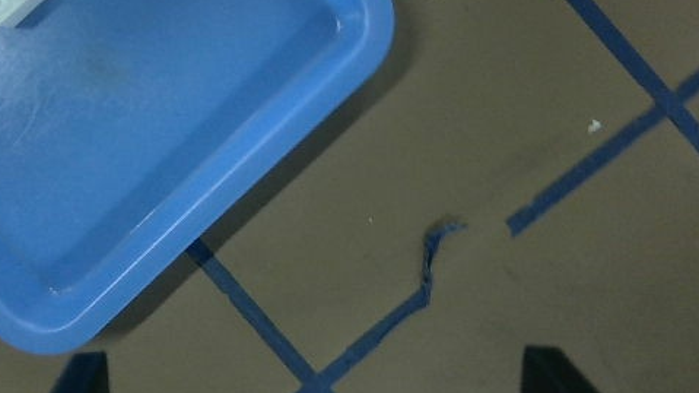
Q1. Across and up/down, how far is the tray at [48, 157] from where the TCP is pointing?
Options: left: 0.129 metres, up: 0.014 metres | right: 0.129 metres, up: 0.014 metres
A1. left: 0.129 metres, up: 0.014 metres

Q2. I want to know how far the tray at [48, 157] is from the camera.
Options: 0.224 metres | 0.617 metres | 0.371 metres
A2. 0.371 metres

